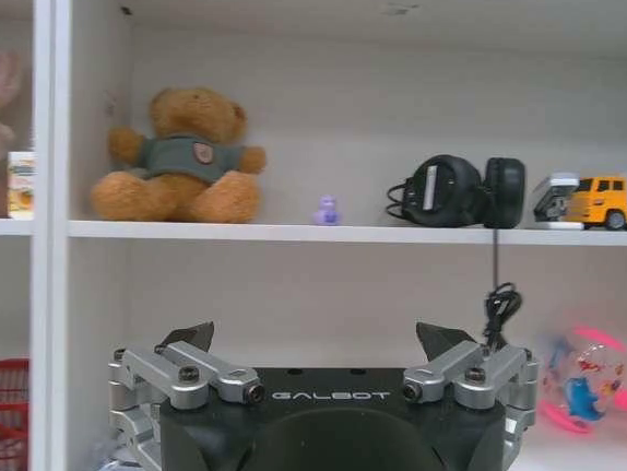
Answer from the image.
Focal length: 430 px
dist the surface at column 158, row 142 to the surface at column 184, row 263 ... 214 millimeters
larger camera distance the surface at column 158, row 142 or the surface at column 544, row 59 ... the surface at column 544, row 59
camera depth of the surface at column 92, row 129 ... 527 millimeters
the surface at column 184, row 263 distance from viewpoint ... 714 millimeters
